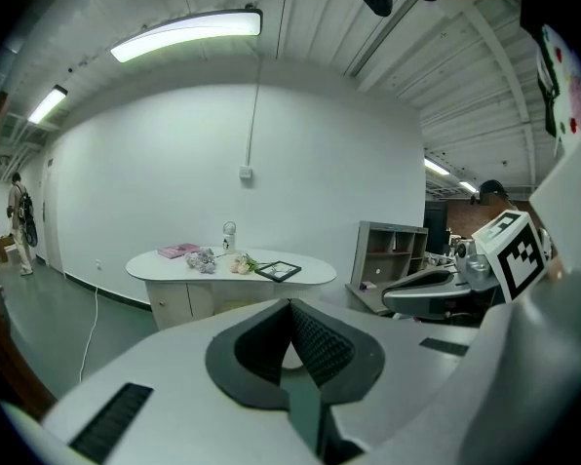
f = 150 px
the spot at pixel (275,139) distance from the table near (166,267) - 113 cm
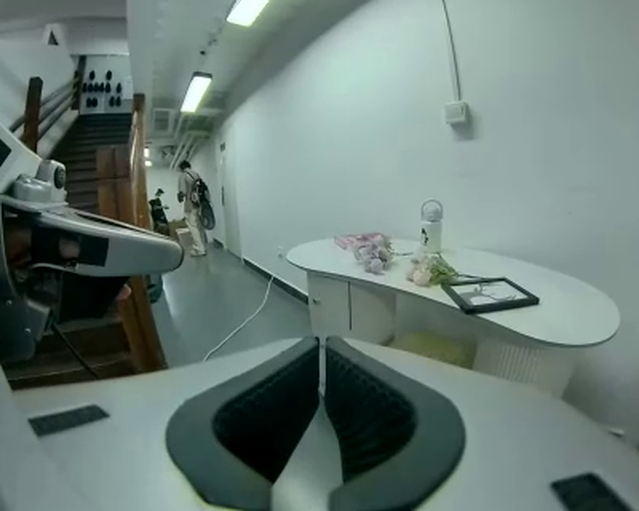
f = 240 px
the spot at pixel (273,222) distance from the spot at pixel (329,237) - 94 cm
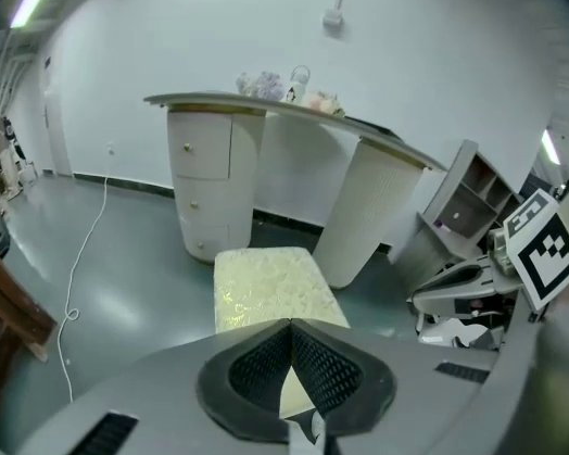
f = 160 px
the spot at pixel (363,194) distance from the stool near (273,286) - 48 cm
